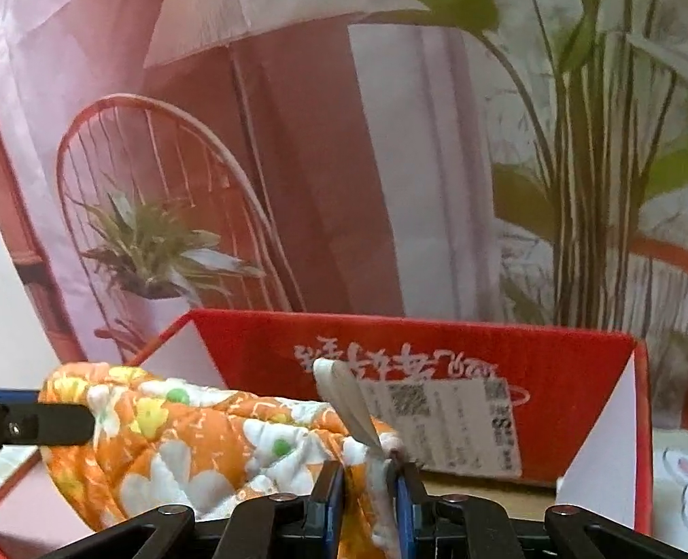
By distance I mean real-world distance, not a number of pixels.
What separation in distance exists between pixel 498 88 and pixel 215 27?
0.247 meters

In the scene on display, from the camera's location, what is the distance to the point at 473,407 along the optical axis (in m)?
0.289

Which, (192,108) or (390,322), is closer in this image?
(390,322)

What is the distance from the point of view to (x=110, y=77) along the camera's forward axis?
497 mm

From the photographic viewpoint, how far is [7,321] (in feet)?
3.303

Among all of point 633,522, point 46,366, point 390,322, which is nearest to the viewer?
point 633,522

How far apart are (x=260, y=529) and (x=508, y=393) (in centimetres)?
22.5

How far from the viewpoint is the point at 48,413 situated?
0.174 meters

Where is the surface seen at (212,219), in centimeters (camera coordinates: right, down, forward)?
(-13.5, -6.4, 51.4)

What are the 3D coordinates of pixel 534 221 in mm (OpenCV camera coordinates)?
(155, -51, 398)

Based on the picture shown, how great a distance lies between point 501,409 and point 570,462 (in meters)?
0.057

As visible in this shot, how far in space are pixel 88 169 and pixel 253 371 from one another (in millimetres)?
408

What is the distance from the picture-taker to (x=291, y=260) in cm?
50.2

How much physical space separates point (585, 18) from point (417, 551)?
349 mm

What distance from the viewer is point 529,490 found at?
0.975 feet

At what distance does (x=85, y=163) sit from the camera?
1.930ft

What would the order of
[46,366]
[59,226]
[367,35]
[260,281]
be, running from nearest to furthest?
[367,35] → [260,281] → [59,226] → [46,366]

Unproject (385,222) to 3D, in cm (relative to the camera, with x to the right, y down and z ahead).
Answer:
(3.6, -5.1, 45.1)

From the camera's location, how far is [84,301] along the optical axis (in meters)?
0.781

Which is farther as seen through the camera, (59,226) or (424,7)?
(59,226)

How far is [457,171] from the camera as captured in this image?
40.2 centimetres

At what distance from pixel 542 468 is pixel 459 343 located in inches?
3.94

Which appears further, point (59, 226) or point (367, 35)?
point (59, 226)
